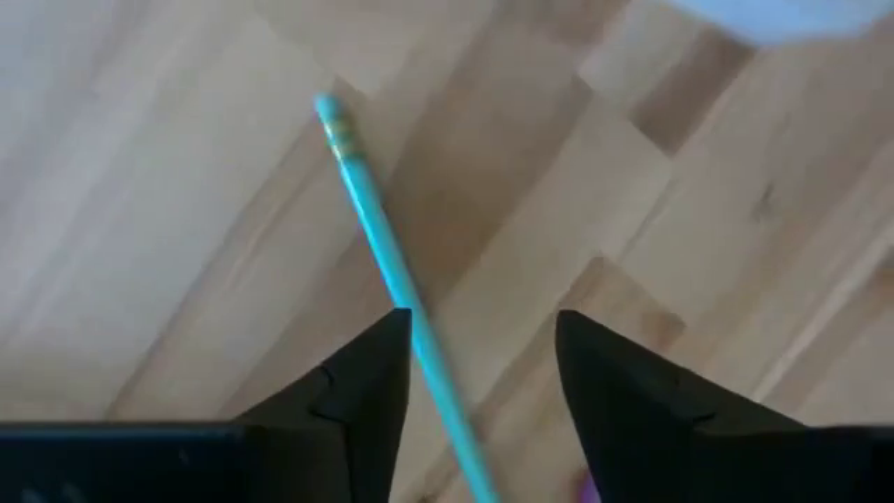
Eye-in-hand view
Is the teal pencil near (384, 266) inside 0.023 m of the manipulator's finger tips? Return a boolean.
false
